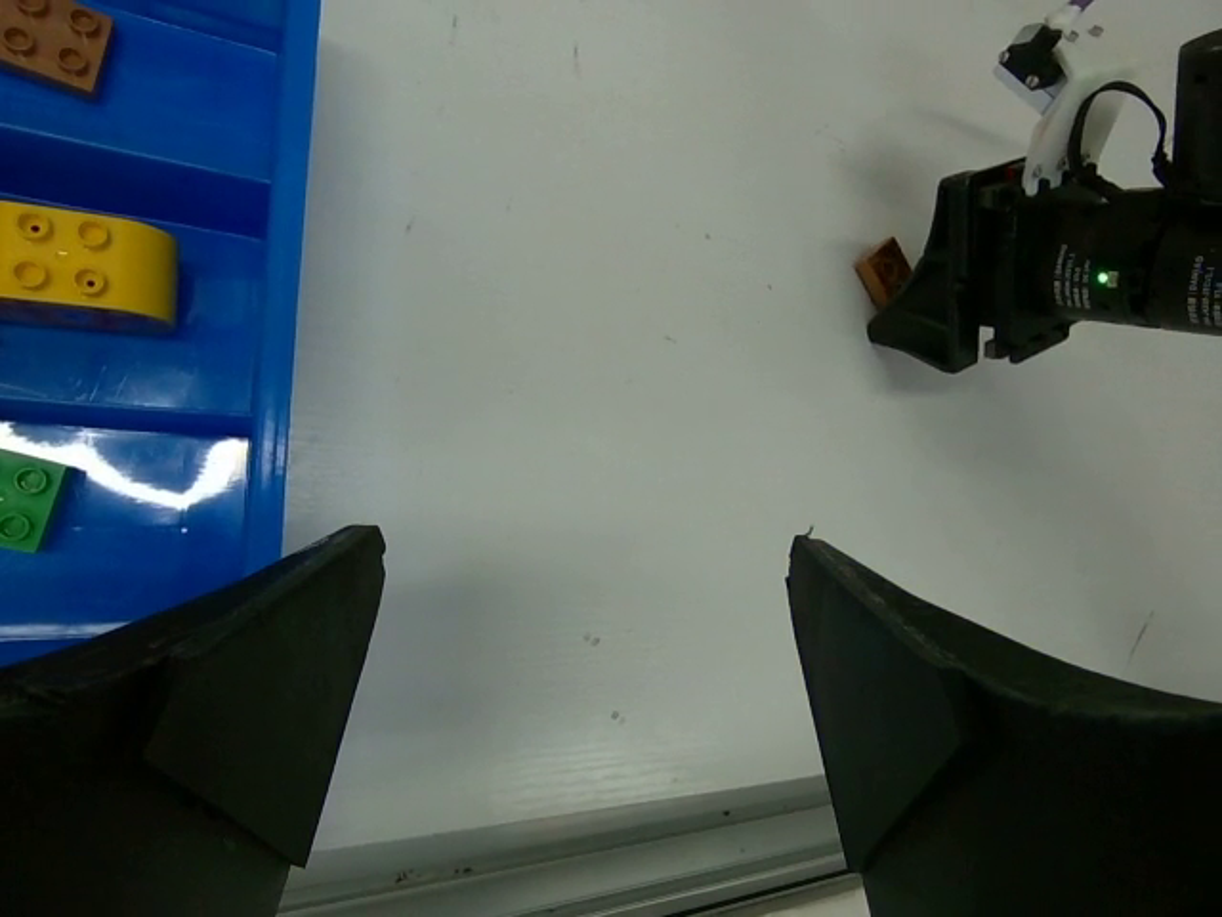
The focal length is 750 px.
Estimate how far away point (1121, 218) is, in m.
0.328
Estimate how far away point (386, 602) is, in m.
0.324
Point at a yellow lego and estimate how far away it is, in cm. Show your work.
Location: (79, 268)
Edge pixels: (81, 326), (92, 213)
Size in pixels = √((92 - 81)² + (326 - 213)²) = 114 px
Real size ≈ 3.9 cm
Depth = focal length · real size / size in pixels = 750 · 3.9 / 114 = 25.7 cm
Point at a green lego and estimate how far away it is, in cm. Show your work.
Location: (31, 482)
Edge pixels: (14, 548), (34, 458)
Size in pixels = √((34 - 14)² + (548 - 458)²) = 92 px
Real size ≈ 3.0 cm
Depth = focal length · real size / size in pixels = 750 · 3.0 / 92 = 24.5 cm
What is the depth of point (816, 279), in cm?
44.9
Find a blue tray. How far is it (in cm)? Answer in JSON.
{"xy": [188, 144], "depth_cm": 29.5}
